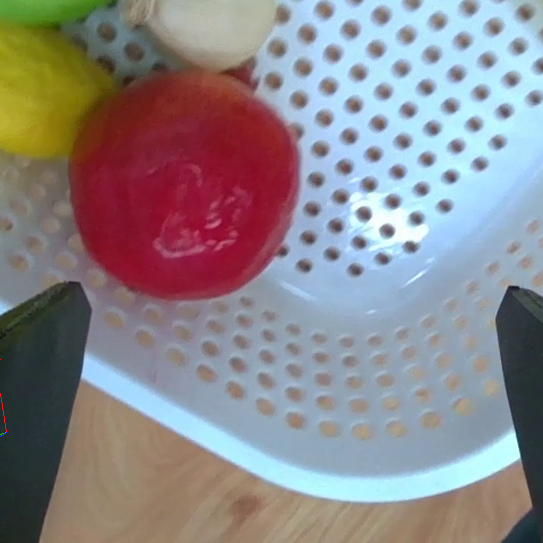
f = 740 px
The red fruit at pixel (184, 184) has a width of 7 centimetres.
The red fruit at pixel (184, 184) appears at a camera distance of 22 centimetres.
